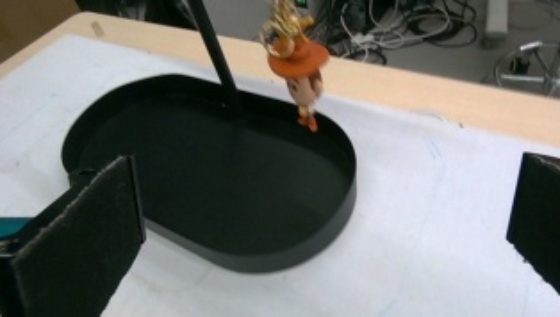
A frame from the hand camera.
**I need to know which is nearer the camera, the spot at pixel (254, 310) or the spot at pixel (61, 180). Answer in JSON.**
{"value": "spot at pixel (254, 310)"}

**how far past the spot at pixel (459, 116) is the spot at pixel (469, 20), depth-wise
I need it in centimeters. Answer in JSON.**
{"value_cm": 111.2}

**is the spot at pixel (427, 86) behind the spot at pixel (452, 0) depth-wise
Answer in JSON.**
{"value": false}

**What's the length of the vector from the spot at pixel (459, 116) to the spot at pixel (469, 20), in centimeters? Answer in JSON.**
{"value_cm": 134.2}

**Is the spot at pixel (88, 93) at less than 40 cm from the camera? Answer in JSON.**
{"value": false}

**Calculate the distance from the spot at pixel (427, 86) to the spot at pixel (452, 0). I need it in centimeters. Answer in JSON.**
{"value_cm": 142.6}

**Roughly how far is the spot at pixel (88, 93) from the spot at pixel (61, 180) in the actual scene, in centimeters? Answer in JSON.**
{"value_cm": 14.1}

